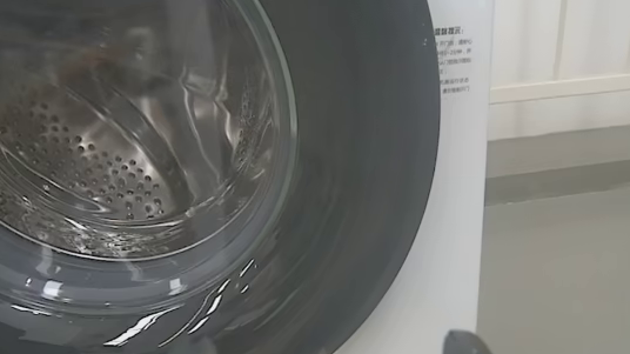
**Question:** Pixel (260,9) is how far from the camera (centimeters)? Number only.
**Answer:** 39

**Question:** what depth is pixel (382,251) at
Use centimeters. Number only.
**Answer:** 43

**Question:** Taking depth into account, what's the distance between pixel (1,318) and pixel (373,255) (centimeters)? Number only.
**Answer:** 28

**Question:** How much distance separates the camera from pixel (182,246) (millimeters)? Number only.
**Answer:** 480

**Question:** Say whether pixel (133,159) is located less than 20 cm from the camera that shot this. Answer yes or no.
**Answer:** No.

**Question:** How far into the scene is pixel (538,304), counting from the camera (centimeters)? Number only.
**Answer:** 92

